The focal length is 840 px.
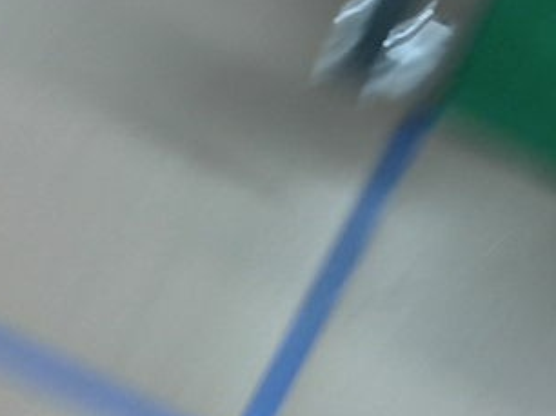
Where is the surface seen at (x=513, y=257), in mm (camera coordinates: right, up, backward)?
(80, -17, -282)

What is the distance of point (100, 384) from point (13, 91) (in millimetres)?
109

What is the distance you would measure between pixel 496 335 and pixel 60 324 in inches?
6.08

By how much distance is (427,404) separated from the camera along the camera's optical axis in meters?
0.295

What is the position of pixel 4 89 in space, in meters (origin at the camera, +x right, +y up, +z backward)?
(-0.096, 0.042, -0.305)

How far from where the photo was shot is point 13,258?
1.030 feet

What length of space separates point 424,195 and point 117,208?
0.108 meters

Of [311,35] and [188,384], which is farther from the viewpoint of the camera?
[188,384]

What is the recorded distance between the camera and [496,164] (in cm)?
27.8

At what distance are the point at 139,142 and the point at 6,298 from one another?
75mm

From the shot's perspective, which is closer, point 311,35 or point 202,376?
point 311,35

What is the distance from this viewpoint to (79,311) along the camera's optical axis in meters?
0.313

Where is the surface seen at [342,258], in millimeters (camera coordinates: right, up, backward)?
(22, -18, -293)

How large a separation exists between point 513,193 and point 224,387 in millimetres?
122

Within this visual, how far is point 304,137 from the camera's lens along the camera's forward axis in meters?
0.289

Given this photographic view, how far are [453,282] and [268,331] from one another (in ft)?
0.220

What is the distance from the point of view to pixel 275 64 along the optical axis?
11.29 inches

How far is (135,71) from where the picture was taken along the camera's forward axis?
296 millimetres

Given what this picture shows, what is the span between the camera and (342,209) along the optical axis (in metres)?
0.290

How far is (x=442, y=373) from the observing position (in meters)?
0.292
